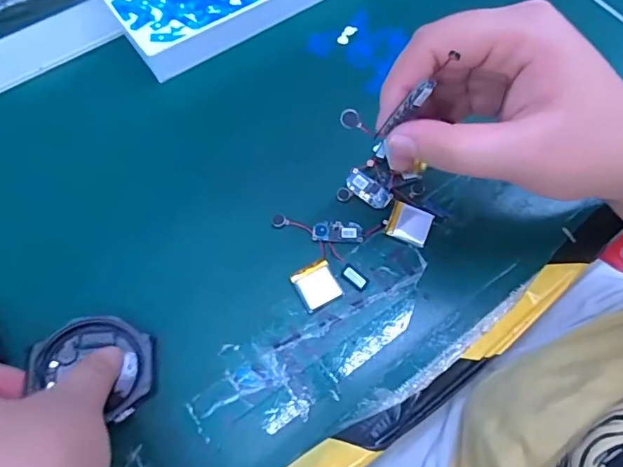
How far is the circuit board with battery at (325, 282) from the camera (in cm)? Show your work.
Edges: (271, 225), (385, 225)
Real size ~ 6.2 cm
Size in the image = 385 - 271 = 114 px
Focal length ~ 490 px
Depth = focal length * real size / size in the image = 490 * 6.2 / 114 = 26.6 cm
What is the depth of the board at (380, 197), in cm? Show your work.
Edges: (350, 172), (432, 225)
Real size ~ 5.6 cm
Size in the image = sqrt((432 - 350)**2 + (225 - 172)**2) = 98 px
Depth = focal length * real size / size in the image = 490 * 5.6 / 98 = 28.0 cm
